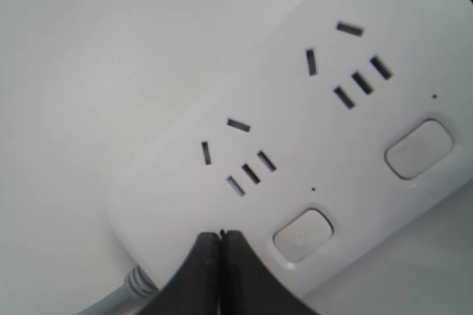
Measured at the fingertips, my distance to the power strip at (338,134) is 5.4 cm.
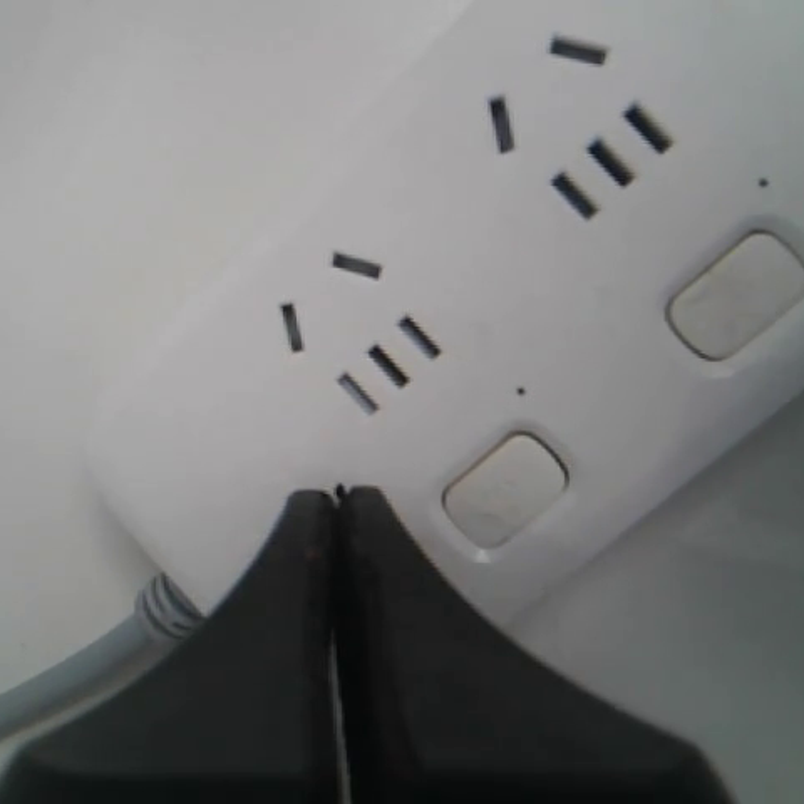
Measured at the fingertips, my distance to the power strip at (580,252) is 5.7 cm.
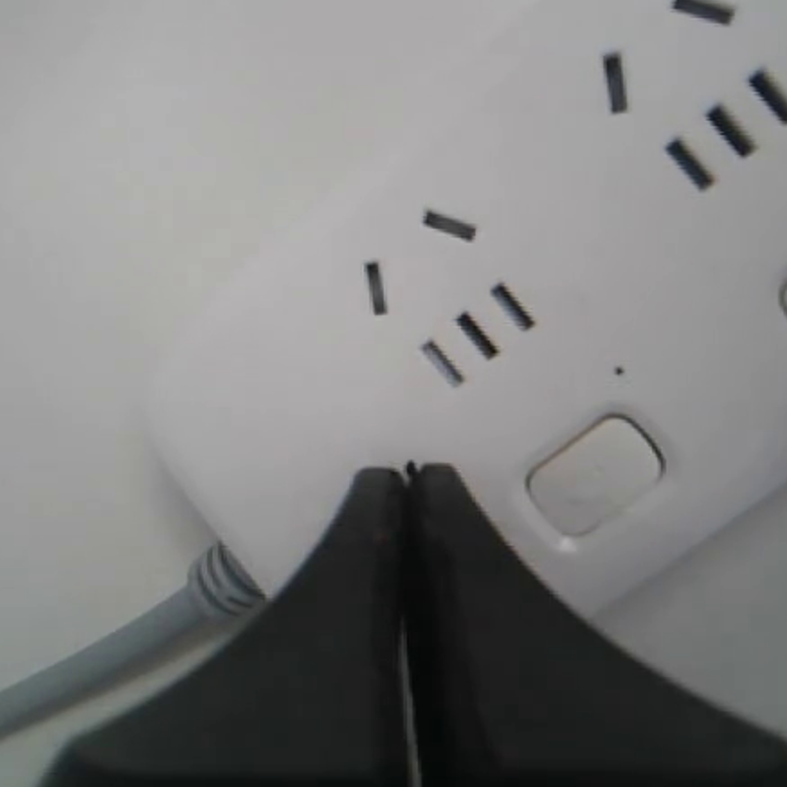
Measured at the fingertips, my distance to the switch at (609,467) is 3.0 cm.
